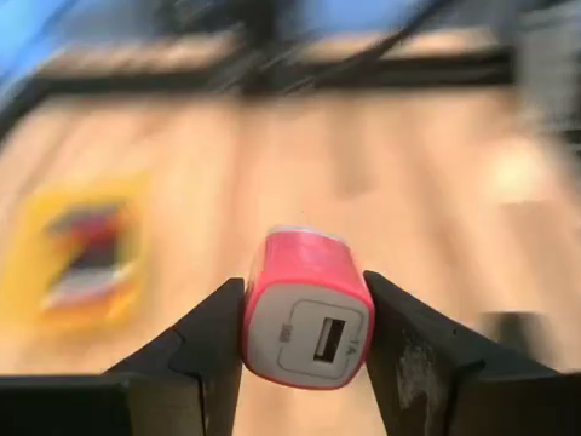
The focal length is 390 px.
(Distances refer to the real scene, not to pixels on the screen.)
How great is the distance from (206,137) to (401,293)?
0.480 meters

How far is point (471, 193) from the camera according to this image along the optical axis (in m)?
0.453

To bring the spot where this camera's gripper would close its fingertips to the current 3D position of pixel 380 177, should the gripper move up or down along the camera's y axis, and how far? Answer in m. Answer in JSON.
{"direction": "up", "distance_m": 0.068}

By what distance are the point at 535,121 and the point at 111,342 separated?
56.4 centimetres

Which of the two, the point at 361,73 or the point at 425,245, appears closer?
the point at 425,245

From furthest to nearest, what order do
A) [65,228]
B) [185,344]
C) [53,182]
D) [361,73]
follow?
1. [361,73]
2. [53,182]
3. [65,228]
4. [185,344]

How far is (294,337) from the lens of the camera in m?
0.084

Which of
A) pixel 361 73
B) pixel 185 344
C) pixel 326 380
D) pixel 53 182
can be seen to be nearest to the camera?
pixel 185 344

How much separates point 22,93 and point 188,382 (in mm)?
715

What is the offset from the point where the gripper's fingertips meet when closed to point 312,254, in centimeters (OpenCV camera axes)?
(0.2, -1.1, -1.6)

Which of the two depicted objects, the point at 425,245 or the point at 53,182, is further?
the point at 53,182

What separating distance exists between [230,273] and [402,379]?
31.8 centimetres

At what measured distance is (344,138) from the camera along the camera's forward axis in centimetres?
52.7

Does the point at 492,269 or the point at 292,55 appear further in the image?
the point at 292,55

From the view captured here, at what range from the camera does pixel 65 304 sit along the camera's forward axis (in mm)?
318

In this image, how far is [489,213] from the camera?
16.97 inches

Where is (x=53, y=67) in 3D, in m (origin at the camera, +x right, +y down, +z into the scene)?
(-0.414, -0.264, 0.660)

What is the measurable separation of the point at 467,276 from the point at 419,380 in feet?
1.115

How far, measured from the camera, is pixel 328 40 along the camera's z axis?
71.2 centimetres

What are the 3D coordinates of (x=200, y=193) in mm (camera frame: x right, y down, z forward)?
(-107, -29, 461)

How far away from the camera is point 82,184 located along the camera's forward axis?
474mm

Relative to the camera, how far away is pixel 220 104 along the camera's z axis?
1.938ft

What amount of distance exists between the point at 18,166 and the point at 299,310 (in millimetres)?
563

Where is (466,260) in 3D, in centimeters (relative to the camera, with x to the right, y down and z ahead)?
(17.1, 4.2, 39.1)

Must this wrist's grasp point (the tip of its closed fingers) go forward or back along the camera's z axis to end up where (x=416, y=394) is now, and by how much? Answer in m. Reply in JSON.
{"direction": "back", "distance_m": 0.038}

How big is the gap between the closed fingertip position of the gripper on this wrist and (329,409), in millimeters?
228

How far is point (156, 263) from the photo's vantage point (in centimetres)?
39.2
